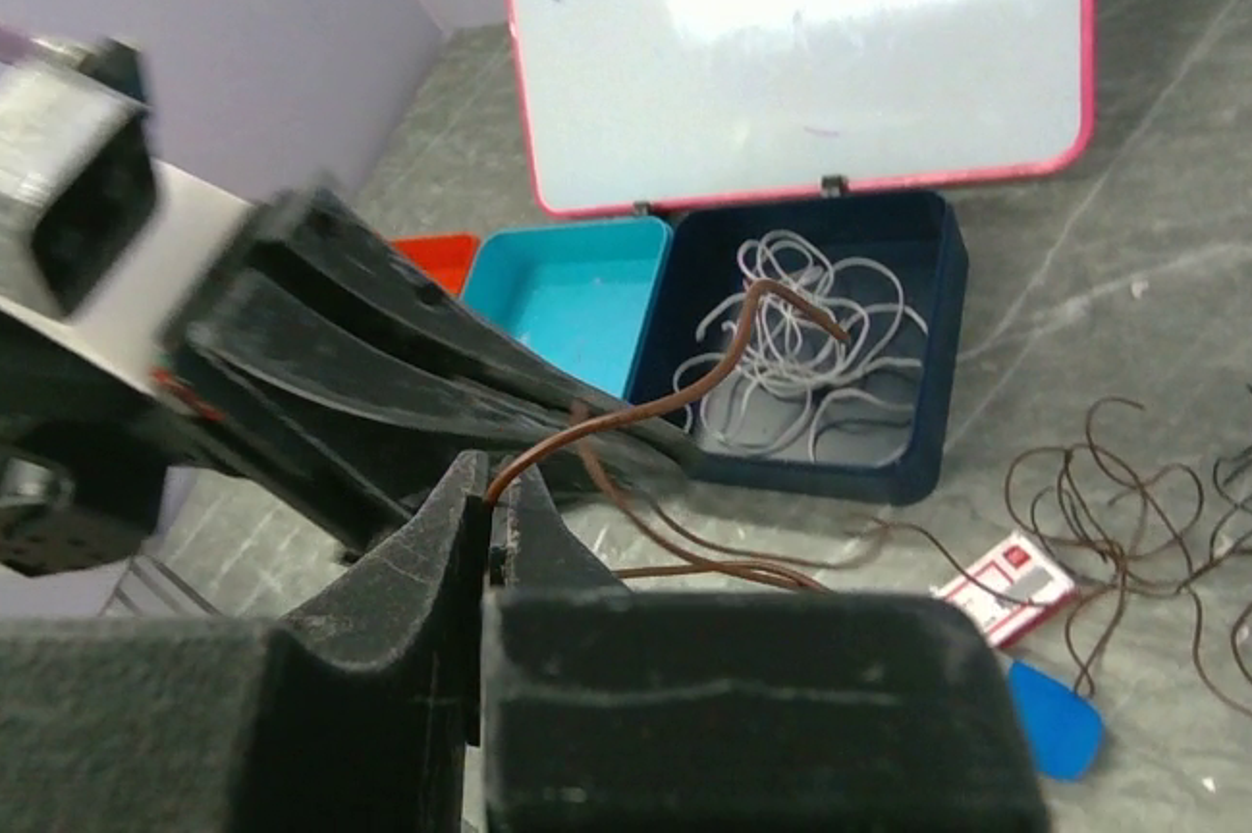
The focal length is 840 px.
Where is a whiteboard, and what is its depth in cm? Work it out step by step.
Pixel: (766, 51)
Opposite edges: (516, 61), (1090, 61)
Apparent size = 1090 − 516 = 574 px
Real size ≈ 41.6 cm
Depth = focal length × real size ÷ apparent size = 840 × 41.6 ÷ 574 = 60.9 cm
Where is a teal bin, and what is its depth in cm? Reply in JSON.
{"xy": [562, 278], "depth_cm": 72.1}
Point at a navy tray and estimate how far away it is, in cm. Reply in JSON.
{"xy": [896, 230], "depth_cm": 54.4}
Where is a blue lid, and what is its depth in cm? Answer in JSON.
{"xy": [1061, 722], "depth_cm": 38.1}
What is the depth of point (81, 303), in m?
0.19
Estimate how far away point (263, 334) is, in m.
0.20
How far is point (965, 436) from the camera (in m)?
0.48
